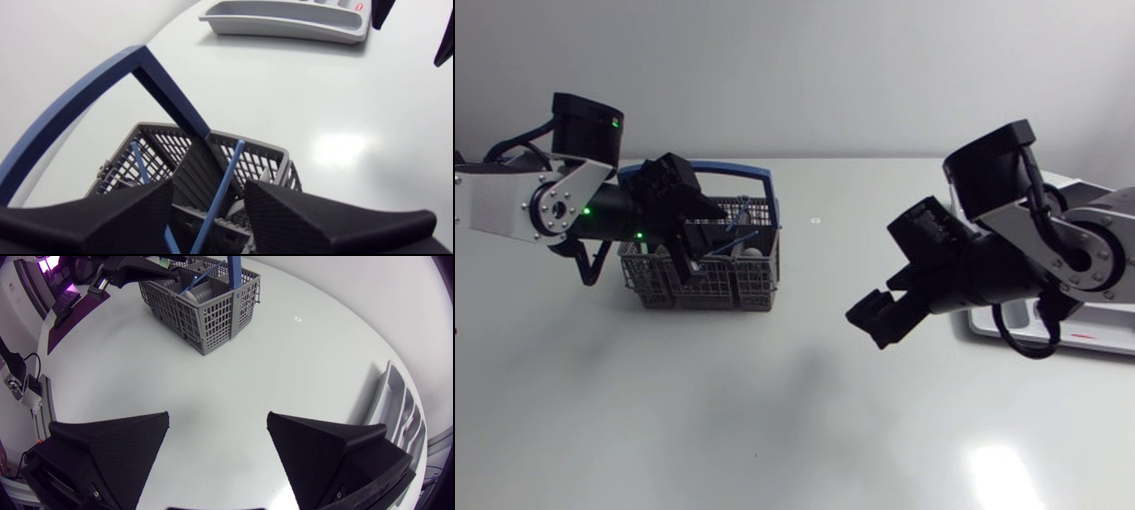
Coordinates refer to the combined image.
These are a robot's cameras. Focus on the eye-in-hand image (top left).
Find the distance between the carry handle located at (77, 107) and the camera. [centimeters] It's 9.7 cm away.
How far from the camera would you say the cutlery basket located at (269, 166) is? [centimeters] 17.8 cm or so.
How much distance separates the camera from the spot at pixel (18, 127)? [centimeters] It's about 39.2 cm away.
